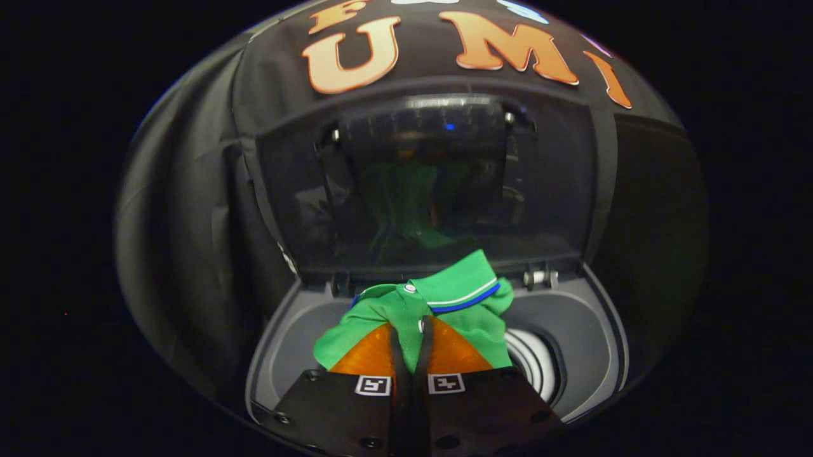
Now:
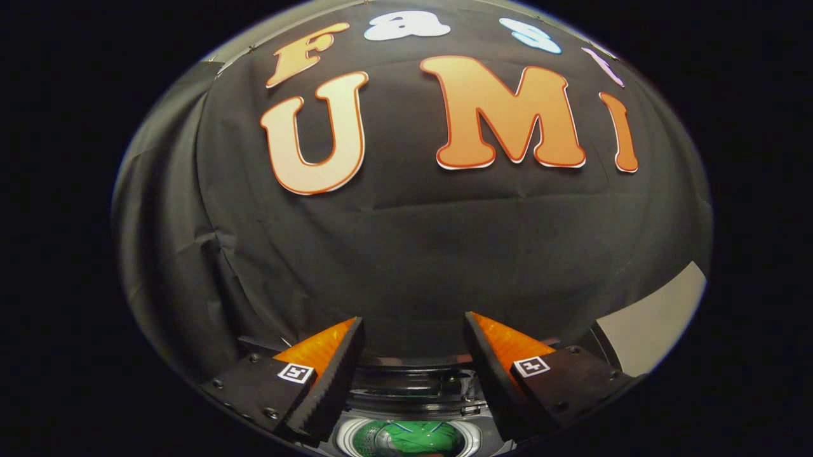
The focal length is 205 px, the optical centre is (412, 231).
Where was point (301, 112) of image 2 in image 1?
[342, 42]
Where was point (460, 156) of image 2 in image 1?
[475, 61]
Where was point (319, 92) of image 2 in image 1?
[359, 29]
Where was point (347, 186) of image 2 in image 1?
[380, 80]
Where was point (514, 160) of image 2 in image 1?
[518, 68]
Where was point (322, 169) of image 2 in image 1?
[359, 71]
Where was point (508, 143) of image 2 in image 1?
[511, 58]
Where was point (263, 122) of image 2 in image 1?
[305, 53]
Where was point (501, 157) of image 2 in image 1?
[507, 66]
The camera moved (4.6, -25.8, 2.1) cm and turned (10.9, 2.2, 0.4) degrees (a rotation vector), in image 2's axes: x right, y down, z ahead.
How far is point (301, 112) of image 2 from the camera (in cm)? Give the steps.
Same point in image 1: (342, 42)
Lens distortion: too large to triangulate
Estimated depth ≈ 37.0 cm
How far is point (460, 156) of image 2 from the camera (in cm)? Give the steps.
Same point in image 1: (475, 61)
Lens distortion: too large to triangulate
Estimated depth ≈ 38.5 cm
